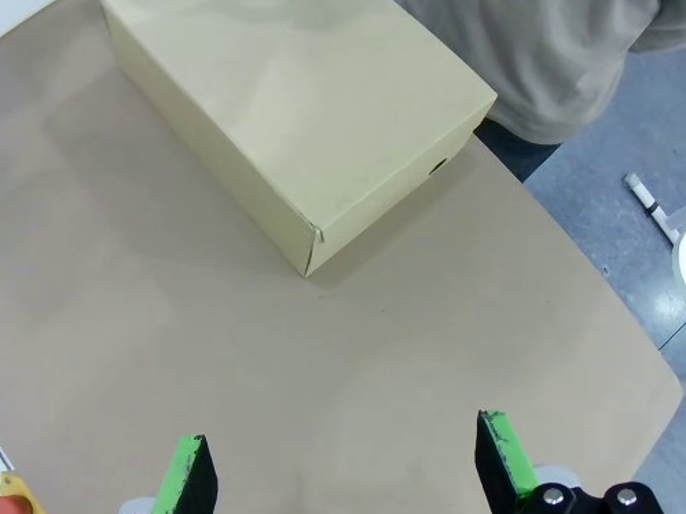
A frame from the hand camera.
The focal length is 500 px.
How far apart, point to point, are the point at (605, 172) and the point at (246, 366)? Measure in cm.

170.7

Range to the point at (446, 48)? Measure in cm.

42.5

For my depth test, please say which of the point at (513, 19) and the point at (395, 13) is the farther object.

point at (513, 19)

